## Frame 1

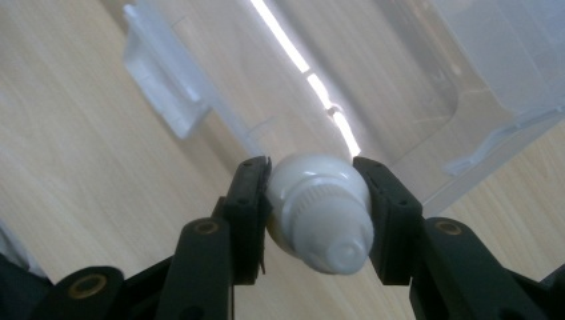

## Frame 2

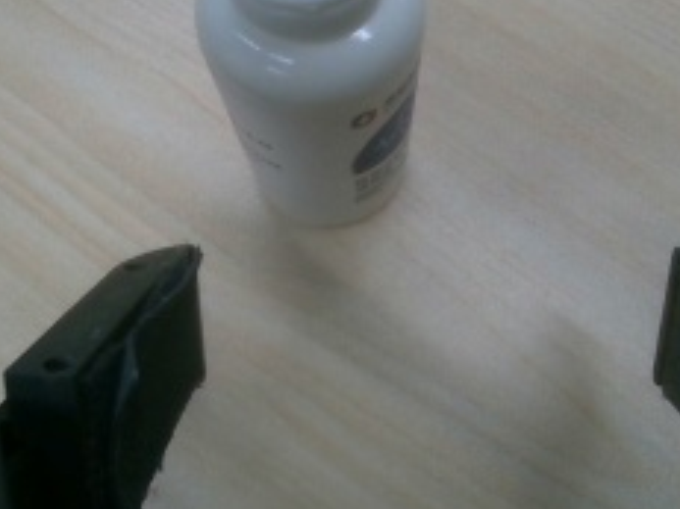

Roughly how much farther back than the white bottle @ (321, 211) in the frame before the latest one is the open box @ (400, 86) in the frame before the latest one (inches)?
7.6 inches

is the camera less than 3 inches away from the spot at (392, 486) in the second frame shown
no

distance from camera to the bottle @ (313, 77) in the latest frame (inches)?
3.0 inches

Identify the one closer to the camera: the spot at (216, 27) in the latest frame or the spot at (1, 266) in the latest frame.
the spot at (216, 27) in the latest frame

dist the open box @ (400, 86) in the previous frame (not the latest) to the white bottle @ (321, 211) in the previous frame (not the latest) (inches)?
9.1 inches

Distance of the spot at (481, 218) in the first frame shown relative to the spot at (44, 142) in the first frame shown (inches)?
15.8 inches

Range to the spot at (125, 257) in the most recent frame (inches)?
5.0 inches

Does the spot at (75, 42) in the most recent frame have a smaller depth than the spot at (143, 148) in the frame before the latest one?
yes

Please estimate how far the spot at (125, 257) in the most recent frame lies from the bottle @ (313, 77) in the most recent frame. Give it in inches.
2.7 inches

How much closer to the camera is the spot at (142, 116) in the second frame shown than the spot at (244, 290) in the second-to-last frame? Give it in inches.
5.0 inches

